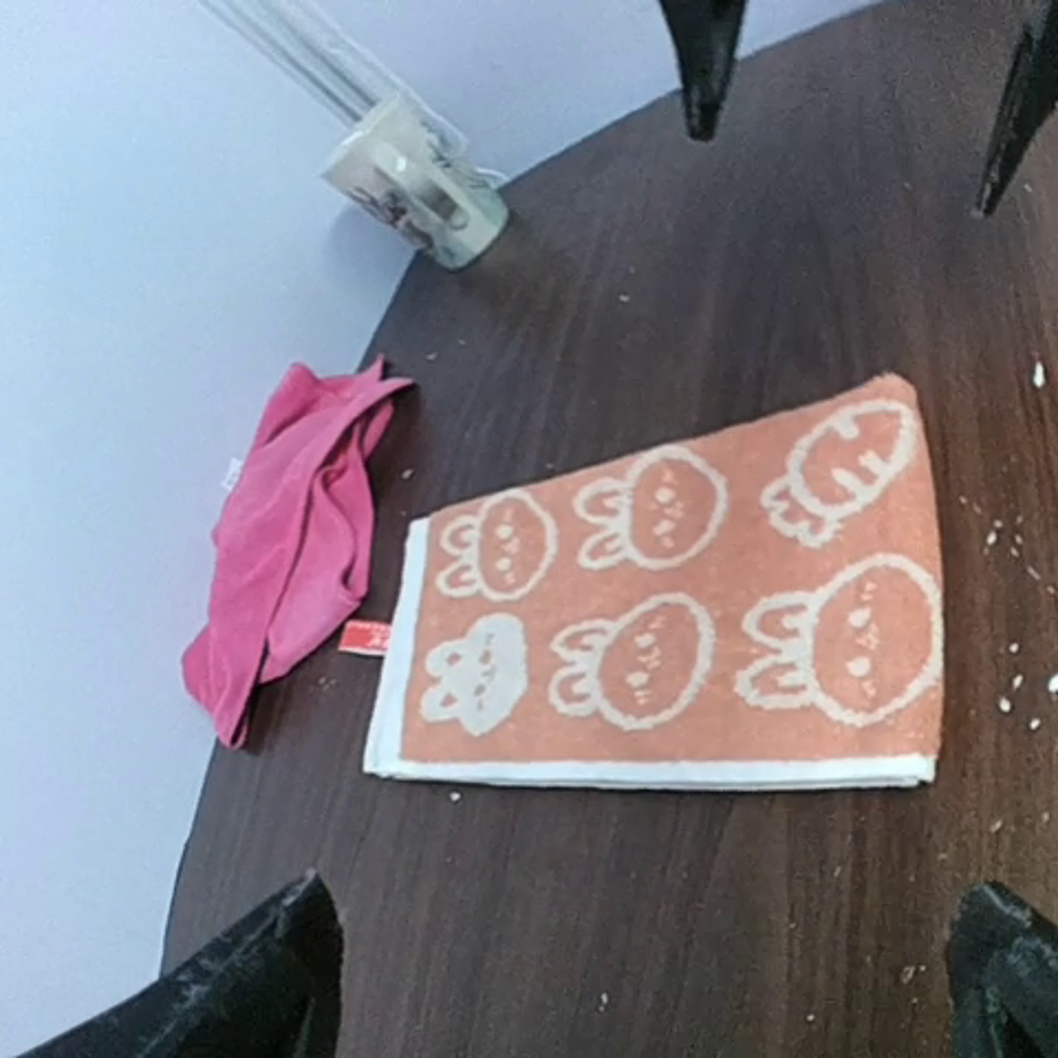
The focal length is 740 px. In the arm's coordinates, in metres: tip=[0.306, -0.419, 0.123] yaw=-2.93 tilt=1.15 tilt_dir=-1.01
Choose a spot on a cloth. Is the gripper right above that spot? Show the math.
Cloth: at (708, 611)
Where the gripper would land: (902, 950)
Offset right in the picture ~ -0.045 m
Offset up in the picture ~ 0.112 m
Picture right, in the arm's axes = (cos(yaw), sin(yaw)) = (cos(-2.93), sin(-2.93)) = (-0.978, -0.210)
Picture up, in the arm's axes = (-sin(yaw), cos(yaw)) = (0.210, -0.978)
Move = offset right * picture right + offset up * picture up = -0.045 * (-0.978, -0.210) + 0.112 * (0.210, -0.978) = (0.068, -0.100) m
New position = tip + move = (0.306, -0.419) + (0.068, -0.100) = (0.374, -0.519) m
Distance to move = sqrt(0.068**2 + (-0.100)**2) = 0.121 m
Lined up (within 0.02 m)? 0.121 >= 0.02, so no
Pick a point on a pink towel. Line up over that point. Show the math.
Pink towel: at (292, 534)
Where the gripper would land: (902, 950)
Offset right in the picture ~ -0.326 m
Offset up in the picture ~ 0.246 m
Picture right, in the arm's axes = (cos(yaw), sin(yaw)) = (cos(-2.93), sin(-2.93)) = (-0.978, -0.210)
Picture up, in the arm's axes = (-sin(yaw), cos(yaw)) = (0.210, -0.978)
Move = offset right * picture right + offset up * picture up = -0.326 * (-0.978, -0.210) + 0.246 * (0.210, -0.978) = (0.370, -0.172) m
New position = tip + move = (0.306, -0.419) + (0.370, -0.172) = (0.676, -0.591) m
Distance to move = sqrt(0.370**2 + (-0.172)**2) = 0.408 m
Already lined up (within 0.02 m)? 0.408 >= 0.02, so no
